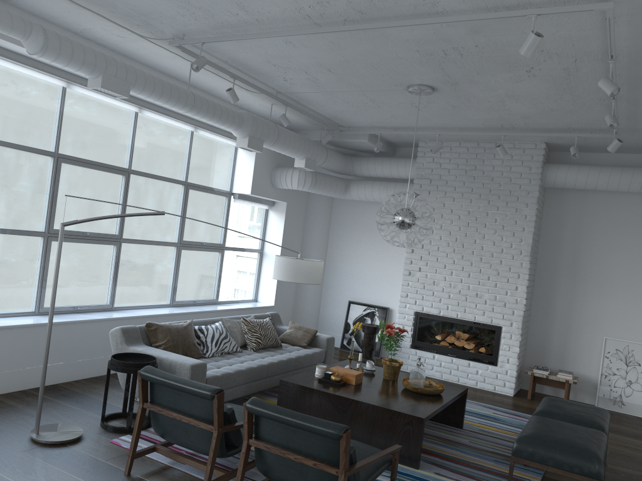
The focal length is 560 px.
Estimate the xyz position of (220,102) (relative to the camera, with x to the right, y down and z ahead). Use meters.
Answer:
(-1.24, -1.70, 6.84)

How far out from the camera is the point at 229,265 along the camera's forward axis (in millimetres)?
42259

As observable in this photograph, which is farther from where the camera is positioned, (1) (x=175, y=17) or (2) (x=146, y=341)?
(2) (x=146, y=341)

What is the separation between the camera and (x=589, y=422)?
14.7 ft

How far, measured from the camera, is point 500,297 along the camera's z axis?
7119mm

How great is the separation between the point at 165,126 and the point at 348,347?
61.6 feet

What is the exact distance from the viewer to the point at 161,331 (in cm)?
504

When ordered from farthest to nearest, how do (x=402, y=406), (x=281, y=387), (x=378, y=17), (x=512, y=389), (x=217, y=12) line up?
1. (x=512, y=389)
2. (x=281, y=387)
3. (x=402, y=406)
4. (x=217, y=12)
5. (x=378, y=17)

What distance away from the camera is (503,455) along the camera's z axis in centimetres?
475

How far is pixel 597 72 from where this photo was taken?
4.37 metres

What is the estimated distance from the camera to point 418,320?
7.62m

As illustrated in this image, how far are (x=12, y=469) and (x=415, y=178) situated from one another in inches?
230

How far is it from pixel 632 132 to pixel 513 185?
4.91 feet

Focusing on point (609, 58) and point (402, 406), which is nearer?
point (609, 58)

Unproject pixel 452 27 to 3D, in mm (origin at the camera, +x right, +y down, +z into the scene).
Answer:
(914, -1481, 3869)

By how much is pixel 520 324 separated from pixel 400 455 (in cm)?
336

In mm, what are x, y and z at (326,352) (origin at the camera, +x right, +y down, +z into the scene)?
(62, 1307, 6455)

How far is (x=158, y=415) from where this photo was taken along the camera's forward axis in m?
3.59

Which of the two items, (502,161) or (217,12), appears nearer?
(217,12)

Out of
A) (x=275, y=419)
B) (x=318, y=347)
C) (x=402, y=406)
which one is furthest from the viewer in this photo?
(x=318, y=347)

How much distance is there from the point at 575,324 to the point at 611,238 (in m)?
1.19

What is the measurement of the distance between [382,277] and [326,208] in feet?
4.70

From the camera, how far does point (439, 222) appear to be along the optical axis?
756 centimetres
